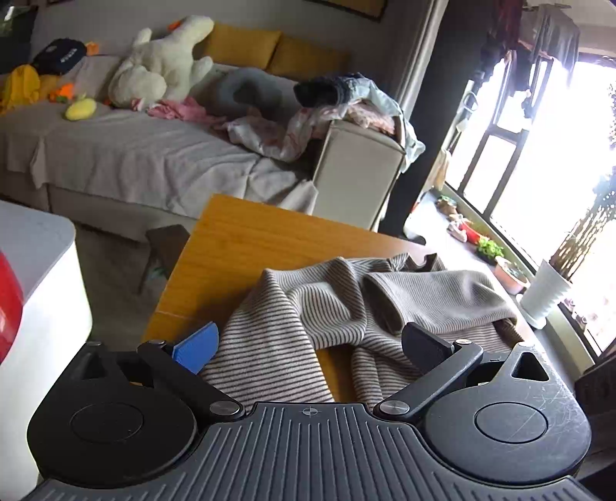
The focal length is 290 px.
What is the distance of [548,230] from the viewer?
1.845 meters

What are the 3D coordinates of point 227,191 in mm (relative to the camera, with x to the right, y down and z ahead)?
(-237, -188, 815)

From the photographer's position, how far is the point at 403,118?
33.36 inches

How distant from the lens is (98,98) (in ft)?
3.557

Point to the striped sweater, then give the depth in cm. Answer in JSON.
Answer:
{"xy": [346, 308], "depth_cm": 29.0}

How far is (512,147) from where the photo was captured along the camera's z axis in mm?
2353

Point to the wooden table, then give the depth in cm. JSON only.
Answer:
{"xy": [246, 239], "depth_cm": 37.0}

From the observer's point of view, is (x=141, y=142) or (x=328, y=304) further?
(x=141, y=142)

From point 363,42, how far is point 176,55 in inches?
37.86

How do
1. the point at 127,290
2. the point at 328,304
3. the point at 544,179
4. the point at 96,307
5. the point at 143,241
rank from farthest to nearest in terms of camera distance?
the point at 544,179, the point at 143,241, the point at 127,290, the point at 96,307, the point at 328,304

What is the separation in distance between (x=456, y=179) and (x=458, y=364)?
12.997 ft

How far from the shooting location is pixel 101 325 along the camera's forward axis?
0.681 m

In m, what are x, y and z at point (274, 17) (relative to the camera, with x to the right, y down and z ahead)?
(-0.179, -1.272, 1.147)

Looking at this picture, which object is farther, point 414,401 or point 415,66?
point 415,66

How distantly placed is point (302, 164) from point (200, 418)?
880 mm

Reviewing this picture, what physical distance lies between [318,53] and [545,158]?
2.251 metres

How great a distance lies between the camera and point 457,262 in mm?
1938

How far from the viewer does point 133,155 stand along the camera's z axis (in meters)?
0.755

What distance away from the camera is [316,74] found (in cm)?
126.6
